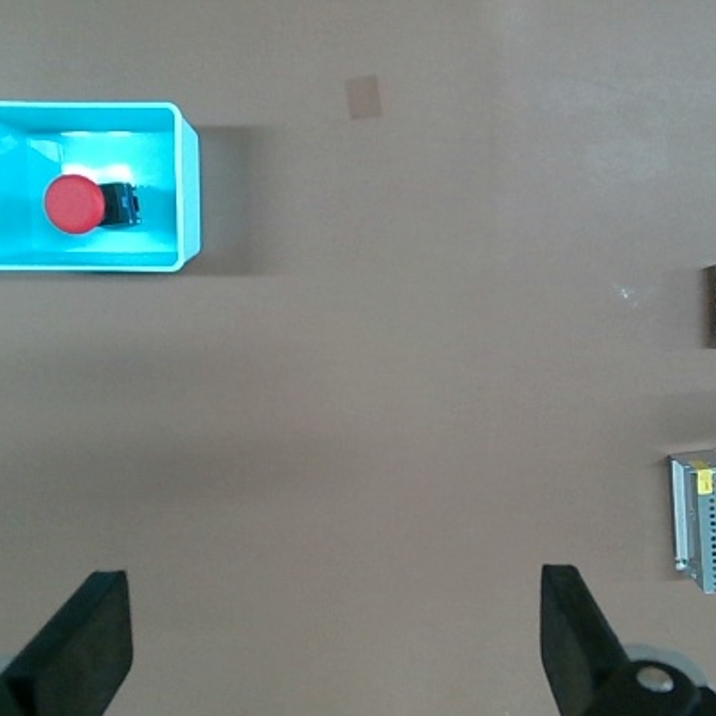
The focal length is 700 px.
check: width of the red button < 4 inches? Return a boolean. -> True
